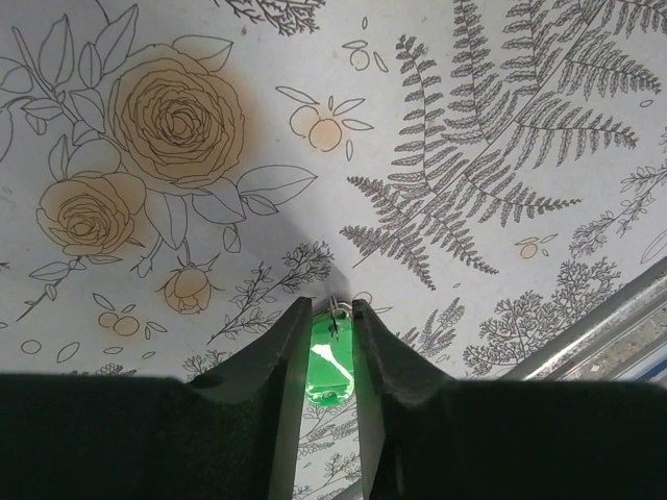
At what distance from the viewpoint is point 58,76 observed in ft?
0.35

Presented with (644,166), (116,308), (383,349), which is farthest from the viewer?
(644,166)

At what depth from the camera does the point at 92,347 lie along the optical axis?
0.14 m

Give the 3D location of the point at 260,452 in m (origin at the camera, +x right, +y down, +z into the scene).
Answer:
(-0.012, 0.030, 0.061)

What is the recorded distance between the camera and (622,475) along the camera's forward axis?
3.0cm

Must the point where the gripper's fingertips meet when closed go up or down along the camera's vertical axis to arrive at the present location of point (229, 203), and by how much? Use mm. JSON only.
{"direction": "up", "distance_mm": 36}

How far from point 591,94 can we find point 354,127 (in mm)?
87

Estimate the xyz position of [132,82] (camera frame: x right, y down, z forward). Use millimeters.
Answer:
(-57, -48, 112)

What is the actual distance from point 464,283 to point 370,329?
7.4cm

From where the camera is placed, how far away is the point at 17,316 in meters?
0.13

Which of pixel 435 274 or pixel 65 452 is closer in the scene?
pixel 65 452

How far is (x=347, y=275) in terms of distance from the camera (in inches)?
6.10

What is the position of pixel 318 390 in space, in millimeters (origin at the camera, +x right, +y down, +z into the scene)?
(-8, 58, 174)

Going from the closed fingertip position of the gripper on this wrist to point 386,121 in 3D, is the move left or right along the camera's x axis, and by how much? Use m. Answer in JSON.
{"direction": "right", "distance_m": 0.020}

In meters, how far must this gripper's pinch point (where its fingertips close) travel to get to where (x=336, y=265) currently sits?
0.02

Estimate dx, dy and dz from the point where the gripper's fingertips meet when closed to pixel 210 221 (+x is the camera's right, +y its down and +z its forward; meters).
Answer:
(-0.038, -0.030, -0.015)

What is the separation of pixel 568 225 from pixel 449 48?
90 mm

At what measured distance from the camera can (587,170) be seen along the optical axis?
157 mm

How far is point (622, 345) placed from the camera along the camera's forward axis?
210 millimetres

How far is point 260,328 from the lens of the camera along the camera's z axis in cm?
15.7

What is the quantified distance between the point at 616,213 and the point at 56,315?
220 mm

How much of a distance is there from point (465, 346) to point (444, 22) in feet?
0.43

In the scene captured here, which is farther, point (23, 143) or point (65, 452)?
point (23, 143)

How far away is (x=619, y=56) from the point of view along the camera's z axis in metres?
0.14

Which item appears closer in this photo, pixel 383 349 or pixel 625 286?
pixel 383 349

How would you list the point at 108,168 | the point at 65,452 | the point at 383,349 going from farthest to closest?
1. the point at 108,168
2. the point at 383,349
3. the point at 65,452

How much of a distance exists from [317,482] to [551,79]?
0.21 metres
